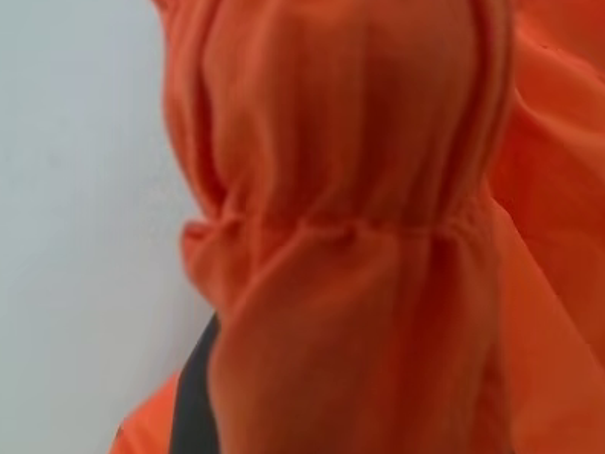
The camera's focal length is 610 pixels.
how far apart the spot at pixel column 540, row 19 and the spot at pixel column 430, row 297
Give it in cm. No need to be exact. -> 15 cm.
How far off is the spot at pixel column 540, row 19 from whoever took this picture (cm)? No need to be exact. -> 19 cm.
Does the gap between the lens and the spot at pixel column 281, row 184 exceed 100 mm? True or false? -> False.
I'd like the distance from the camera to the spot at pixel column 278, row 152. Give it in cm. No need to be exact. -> 7 cm.
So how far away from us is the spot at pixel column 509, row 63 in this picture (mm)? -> 80 mm.
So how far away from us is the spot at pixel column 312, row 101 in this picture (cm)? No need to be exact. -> 7 cm.
